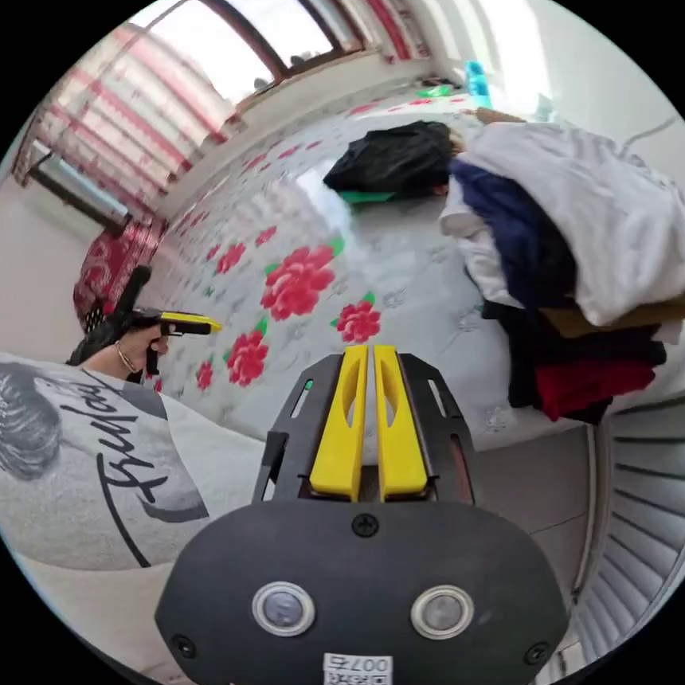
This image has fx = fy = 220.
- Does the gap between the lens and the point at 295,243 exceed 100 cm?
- no
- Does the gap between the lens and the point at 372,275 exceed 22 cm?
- yes
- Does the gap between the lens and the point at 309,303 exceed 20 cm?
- yes
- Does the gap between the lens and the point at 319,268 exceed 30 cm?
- yes
